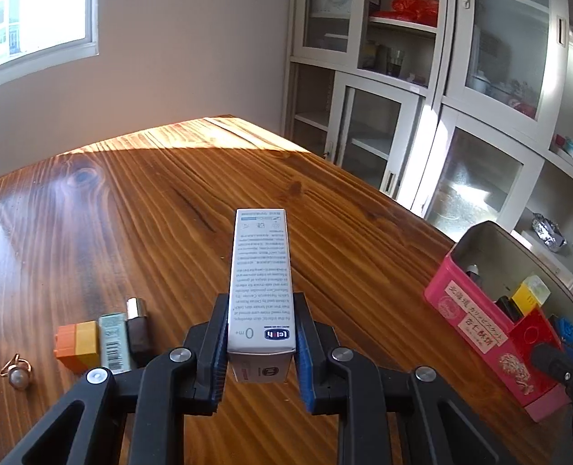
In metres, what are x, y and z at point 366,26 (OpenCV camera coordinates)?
(0.376, -0.890, 0.940)

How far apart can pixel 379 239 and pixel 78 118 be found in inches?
46.60

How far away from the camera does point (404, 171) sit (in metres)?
1.098

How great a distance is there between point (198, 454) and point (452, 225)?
46.21 inches

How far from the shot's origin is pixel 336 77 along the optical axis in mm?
1153

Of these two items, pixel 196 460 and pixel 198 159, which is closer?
pixel 196 460

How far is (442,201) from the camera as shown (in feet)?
3.354

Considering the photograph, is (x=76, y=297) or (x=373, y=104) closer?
(x=76, y=297)

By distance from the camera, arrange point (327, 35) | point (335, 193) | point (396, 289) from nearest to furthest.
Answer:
1. point (396, 289)
2. point (335, 193)
3. point (327, 35)

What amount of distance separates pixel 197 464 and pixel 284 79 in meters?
1.623

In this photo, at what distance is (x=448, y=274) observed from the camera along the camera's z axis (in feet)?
0.835

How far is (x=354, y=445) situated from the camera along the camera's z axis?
4.6 centimetres

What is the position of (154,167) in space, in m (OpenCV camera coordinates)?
(-0.237, -0.118, 0.457)

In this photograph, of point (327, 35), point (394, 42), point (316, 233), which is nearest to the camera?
point (316, 233)

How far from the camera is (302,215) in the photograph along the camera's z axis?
38.8 centimetres

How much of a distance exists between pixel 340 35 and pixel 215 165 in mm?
1142

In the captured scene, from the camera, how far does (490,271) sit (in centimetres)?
33.7

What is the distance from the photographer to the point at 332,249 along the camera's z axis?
339 mm

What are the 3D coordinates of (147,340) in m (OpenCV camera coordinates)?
(-0.110, 0.088, 0.193)

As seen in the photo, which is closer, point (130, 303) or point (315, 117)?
point (130, 303)

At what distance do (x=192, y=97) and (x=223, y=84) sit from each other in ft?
0.581

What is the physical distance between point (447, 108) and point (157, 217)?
39.75 inches

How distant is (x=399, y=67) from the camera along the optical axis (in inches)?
41.60
